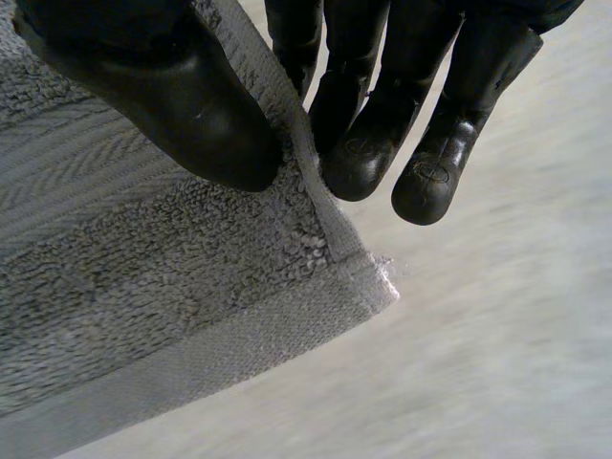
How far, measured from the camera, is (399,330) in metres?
0.48

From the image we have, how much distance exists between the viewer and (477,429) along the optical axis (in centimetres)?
47.8

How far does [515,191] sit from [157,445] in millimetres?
582

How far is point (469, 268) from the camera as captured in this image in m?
0.46

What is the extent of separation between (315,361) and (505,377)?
0.24 m

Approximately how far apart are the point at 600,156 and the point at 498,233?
0.471ft

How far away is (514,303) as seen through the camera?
0.46 m

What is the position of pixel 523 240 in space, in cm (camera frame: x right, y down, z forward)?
(26.8, 1.7, 45.4)

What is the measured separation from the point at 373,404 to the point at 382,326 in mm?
107

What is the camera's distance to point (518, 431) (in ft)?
1.55

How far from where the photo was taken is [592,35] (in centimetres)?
42.6

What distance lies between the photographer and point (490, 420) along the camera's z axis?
0.47 metres

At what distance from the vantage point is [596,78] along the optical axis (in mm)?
430

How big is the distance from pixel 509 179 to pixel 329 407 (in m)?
0.37

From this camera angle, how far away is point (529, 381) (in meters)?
0.47

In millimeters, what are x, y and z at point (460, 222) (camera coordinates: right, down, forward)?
(193, -5, 460)

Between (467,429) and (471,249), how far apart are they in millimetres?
234

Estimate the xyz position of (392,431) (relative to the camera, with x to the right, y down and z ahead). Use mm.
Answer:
(118, 270, 491)
